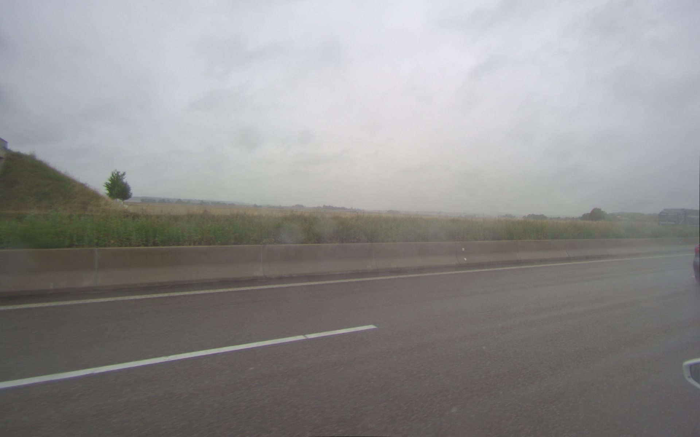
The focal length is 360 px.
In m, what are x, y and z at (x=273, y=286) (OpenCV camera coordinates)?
(-2.08, 1.64, 9.42)

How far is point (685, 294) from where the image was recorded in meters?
8.40

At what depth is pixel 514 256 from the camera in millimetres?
14366

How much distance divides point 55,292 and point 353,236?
7.25 m

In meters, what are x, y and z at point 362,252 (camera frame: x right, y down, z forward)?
(0.30, 0.92, 10.97)

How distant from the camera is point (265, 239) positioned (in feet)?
31.7

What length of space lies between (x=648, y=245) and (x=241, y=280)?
10167 mm

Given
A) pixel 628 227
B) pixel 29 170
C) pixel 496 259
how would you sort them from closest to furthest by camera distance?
pixel 496 259 < pixel 628 227 < pixel 29 170

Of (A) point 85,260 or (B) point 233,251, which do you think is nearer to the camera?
(A) point 85,260

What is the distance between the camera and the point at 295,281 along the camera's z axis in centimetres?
838

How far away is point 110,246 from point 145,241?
779 mm

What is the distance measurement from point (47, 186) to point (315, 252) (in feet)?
110

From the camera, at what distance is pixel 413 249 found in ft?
39.2

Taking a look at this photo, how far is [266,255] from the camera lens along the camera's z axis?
9.38 meters

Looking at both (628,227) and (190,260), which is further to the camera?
(628,227)

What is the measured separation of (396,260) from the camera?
11.5 m

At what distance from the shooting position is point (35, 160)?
33522mm

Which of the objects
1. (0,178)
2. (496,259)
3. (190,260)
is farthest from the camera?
(0,178)

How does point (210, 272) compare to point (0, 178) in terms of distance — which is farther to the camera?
point (0, 178)

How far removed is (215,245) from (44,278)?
3.24 meters

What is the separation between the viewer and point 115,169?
181 ft

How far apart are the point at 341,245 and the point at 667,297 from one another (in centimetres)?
822

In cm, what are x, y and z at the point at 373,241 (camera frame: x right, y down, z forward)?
(66, 63, 1126)
